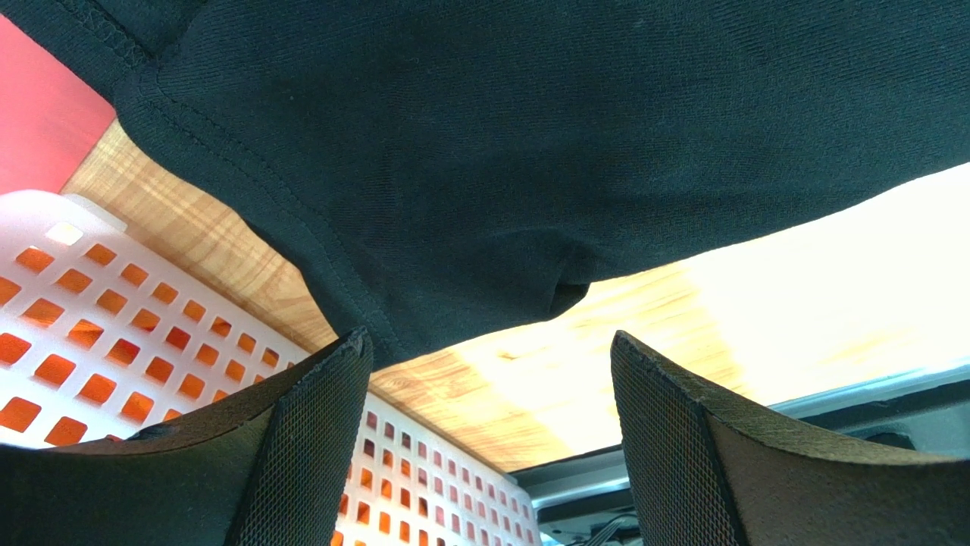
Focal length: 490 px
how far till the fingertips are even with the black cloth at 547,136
1.7 centimetres
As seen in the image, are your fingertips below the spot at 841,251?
yes
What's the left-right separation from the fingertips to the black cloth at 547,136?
right 1.4 centimetres
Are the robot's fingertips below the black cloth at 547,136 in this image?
yes
